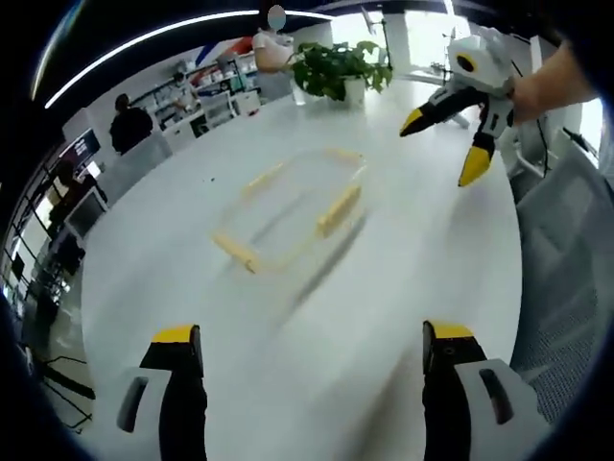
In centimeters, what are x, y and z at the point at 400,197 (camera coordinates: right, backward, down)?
(12.8, -27.6, -4.9)

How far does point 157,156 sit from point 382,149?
1.065 metres

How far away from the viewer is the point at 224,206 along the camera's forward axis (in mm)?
334

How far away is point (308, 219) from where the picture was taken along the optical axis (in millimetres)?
275

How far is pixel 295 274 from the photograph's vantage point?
0.721 feet

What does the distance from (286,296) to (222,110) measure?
305.3cm

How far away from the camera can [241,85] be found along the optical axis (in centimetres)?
318.4

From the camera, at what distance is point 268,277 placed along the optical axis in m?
0.223

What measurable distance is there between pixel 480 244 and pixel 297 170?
12.85 inches

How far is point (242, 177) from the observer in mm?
396

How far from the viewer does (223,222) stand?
305 millimetres

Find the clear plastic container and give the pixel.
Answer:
(288, 213)

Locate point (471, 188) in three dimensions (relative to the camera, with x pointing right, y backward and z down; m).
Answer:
(0.271, -0.264, -0.072)

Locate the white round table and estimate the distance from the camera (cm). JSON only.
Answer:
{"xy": [403, 288], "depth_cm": 18.5}

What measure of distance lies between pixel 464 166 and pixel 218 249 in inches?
12.83

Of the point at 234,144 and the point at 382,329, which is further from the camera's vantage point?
the point at 234,144

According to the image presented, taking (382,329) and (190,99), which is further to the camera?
(190,99)

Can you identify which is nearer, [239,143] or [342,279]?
[342,279]

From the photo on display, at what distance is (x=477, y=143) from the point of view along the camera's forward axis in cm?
14.9

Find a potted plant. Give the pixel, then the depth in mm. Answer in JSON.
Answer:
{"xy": [336, 67], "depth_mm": 512}
